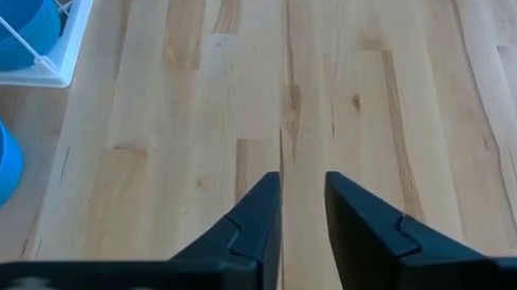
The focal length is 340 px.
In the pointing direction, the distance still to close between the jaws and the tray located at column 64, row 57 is 26.5 centimeters.
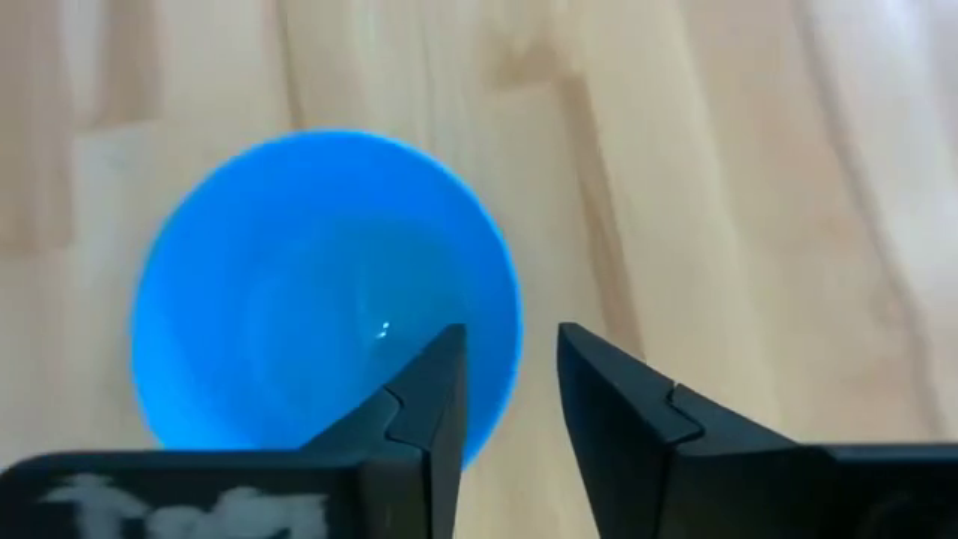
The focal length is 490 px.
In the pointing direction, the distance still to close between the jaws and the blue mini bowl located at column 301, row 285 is 8.1 centimeters.
